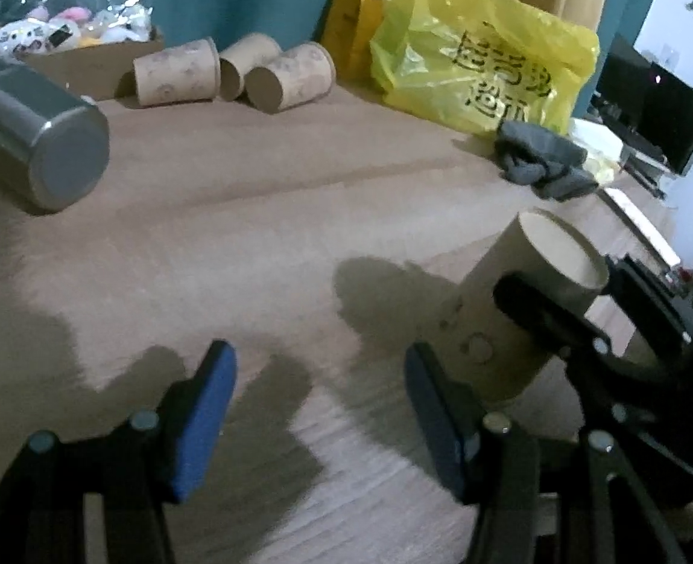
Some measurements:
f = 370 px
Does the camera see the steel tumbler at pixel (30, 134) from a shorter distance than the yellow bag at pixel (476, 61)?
yes
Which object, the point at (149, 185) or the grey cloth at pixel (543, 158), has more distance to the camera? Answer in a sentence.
Between the point at (149, 185) and the grey cloth at pixel (543, 158), the one lying at greater depth is the grey cloth at pixel (543, 158).
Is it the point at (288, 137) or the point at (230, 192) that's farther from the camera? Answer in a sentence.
From the camera's viewpoint, the farther of the point at (288, 137) and the point at (230, 192) is the point at (288, 137).
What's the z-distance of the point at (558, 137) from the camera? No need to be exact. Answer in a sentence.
The point at (558, 137) has a depth from the camera of 38 centimeters.
